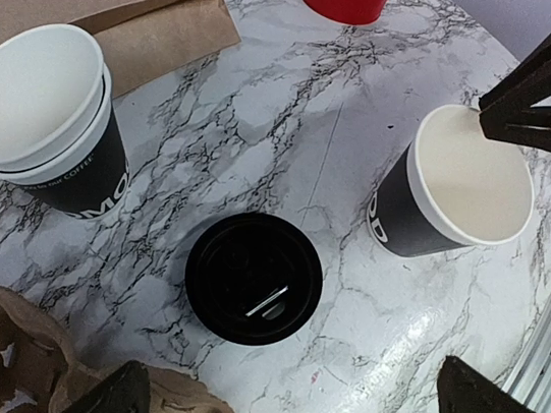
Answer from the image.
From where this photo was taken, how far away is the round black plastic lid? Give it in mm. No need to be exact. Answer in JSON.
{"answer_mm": 238}
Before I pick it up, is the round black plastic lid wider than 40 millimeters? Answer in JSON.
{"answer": true}
